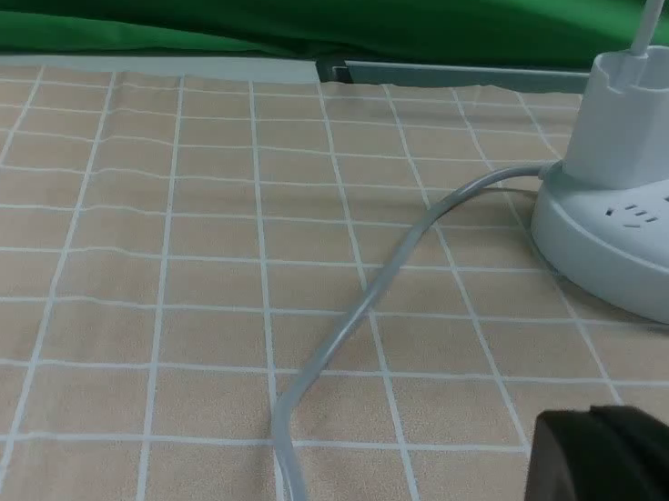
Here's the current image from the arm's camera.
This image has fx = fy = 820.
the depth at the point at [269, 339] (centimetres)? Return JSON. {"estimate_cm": 35.7}
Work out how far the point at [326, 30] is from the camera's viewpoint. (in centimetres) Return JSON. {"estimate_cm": 62.5}
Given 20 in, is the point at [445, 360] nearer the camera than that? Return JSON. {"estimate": true}
